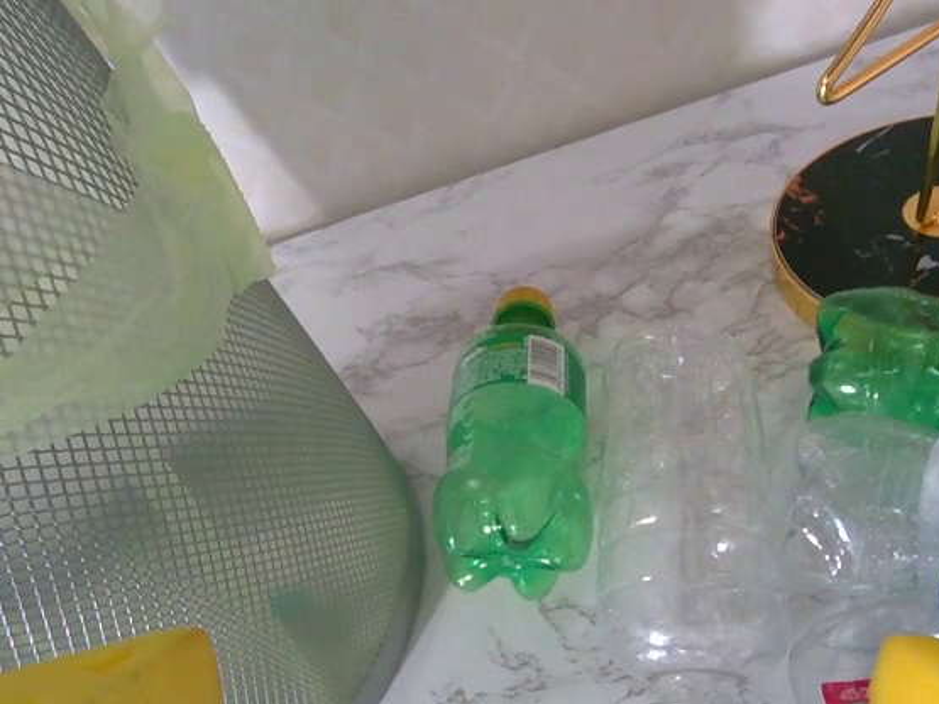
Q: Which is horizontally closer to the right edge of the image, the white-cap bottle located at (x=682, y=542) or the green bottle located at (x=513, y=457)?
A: The white-cap bottle.
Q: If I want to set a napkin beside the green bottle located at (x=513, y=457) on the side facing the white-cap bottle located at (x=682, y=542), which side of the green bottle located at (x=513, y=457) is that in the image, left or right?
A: Right.
